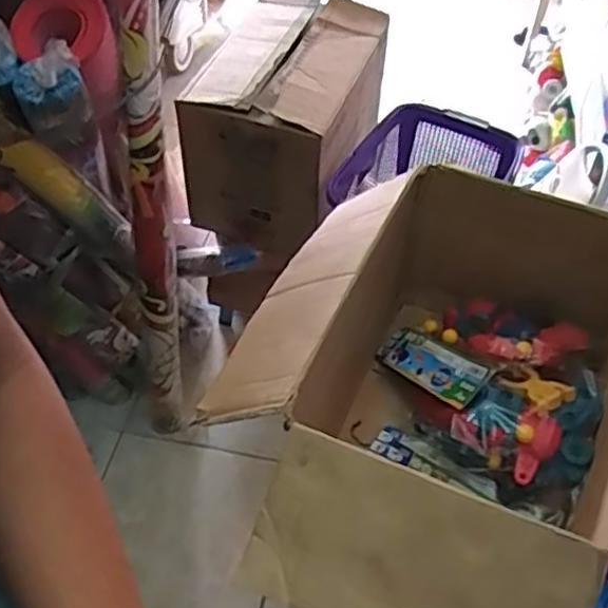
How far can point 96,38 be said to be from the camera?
0.965m

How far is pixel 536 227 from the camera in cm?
87.7

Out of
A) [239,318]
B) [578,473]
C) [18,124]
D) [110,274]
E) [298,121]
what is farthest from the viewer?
[239,318]

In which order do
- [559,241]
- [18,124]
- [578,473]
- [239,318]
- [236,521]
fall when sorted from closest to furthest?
[578,473] < [559,241] < [18,124] < [236,521] < [239,318]

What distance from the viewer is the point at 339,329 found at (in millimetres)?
1039

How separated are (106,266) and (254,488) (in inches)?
23.98

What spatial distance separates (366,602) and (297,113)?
36.59 inches

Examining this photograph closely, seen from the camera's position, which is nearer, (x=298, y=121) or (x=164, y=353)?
(x=298, y=121)

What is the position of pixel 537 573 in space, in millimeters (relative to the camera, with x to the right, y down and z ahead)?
(181, 208, 567)

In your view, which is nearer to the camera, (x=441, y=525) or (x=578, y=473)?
(x=441, y=525)

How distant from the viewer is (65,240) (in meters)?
1.294

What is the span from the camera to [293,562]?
61.4 centimetres

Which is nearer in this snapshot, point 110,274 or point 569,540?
point 569,540

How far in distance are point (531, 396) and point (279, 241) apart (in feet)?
2.497

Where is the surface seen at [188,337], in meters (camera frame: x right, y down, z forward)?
(-0.300, 0.085, 1.903)

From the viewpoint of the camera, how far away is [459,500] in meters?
0.588

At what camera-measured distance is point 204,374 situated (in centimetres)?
192.5

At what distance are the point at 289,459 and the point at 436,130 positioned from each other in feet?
3.585

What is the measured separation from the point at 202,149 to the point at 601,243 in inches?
31.36

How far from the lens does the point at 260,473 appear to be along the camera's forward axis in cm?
168.7

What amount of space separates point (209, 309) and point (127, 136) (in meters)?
0.778

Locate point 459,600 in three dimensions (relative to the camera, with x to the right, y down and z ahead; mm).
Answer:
(123, 232, 582)

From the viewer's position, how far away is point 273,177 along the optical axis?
1.368 metres
